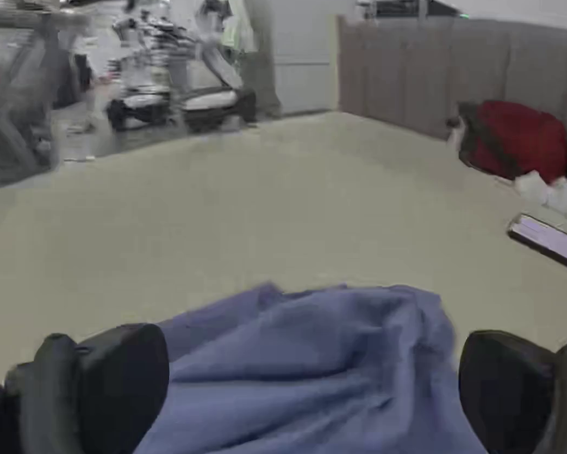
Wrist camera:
Depth-wise, of the point at (301, 449) and the point at (174, 185), the nearer is the point at (301, 449).
The distance between the lens and the point at (190, 299) is 13.0 in.
Of the point at (134, 83) and the point at (474, 286), the more distant from the viewpoint is the point at (134, 83).
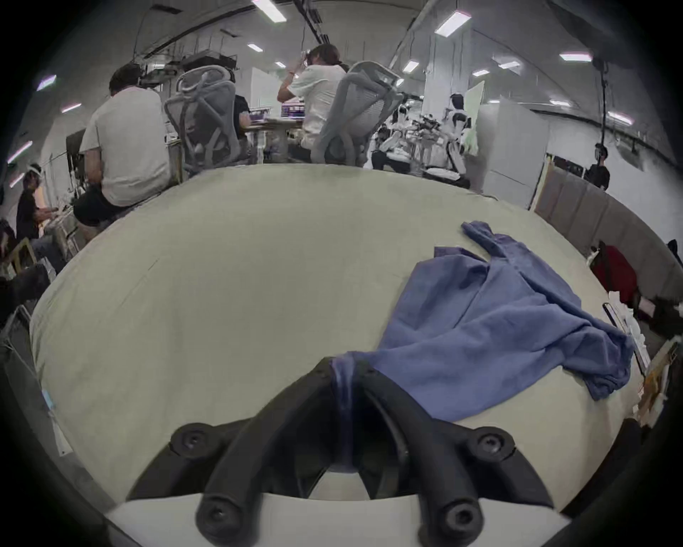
Depth-wise, of the point at (295, 187) and the point at (481, 121), the nearer is the point at (295, 187).
The distance between the lens and the point at (470, 407) is 4.8 in.
Of the point at (461, 137) and the point at (213, 403), the more distant from the viewpoint is the point at (461, 137).
